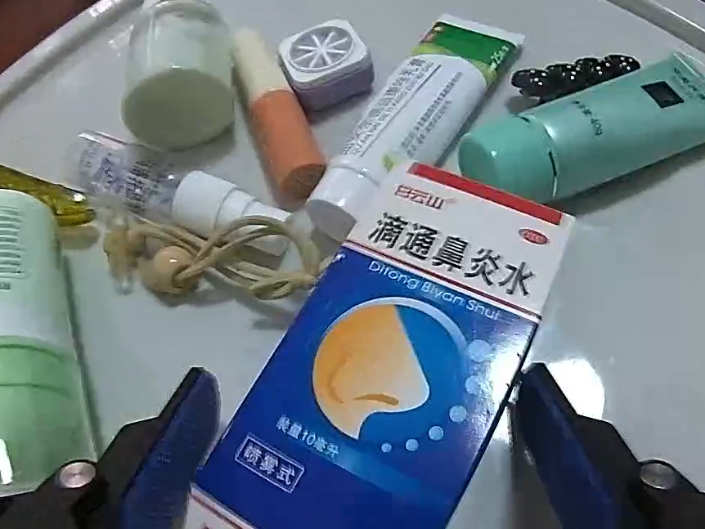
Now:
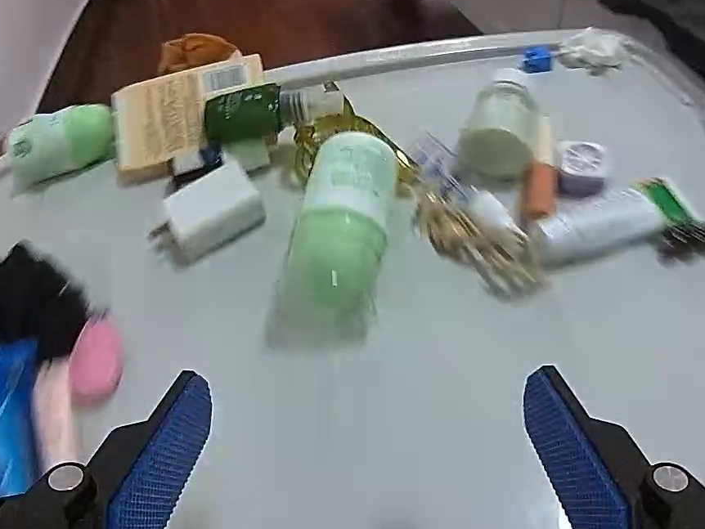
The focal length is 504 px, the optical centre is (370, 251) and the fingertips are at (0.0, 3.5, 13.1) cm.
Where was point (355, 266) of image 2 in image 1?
[29, 417]
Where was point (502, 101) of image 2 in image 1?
[159, 31]
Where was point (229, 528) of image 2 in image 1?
out of view
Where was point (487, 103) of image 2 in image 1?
[140, 44]
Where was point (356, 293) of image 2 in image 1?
[51, 455]
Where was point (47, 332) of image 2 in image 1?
out of view
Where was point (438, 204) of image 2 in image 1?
[134, 228]
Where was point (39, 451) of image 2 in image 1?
out of view
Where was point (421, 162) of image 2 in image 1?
[87, 178]
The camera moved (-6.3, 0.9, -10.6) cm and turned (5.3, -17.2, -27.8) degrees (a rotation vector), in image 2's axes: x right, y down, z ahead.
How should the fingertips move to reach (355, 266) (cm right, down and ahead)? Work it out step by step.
Same point in image 1: (29, 417)
Lens distortion: too large to triangulate
Estimated depth ≈ 22.5 cm
Right of the camera = (x - centre x) × depth / focal length = (355 - 370) × 22.5 / 504 = -0.7 cm
Down from the camera = (y - centre y) × depth / focal length = (266 - 251) × 22.5 / 504 = 0.7 cm
Offset = (right, down, depth) - fingertips = (-0.7, 0.7, 22.5) - (0.0, 3.5, 13.1) = (-0.7, -2.8, 9.4) cm
Between the fingers? no
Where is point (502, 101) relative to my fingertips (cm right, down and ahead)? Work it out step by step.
Same point in image 1: (159, 31)
Lens distortion: too large to triangulate
Estimated depth ≈ 28.6 cm
Right of the camera ≈ 7.9 cm
Down from the camera ≈ -9.0 cm
Offset = (right, down, depth) - fingertips = (7.9, -9.0, 28.6) - (0.0, 3.5, 13.1) = (7.9, -12.5, 15.5) cm
Between the fingers? no
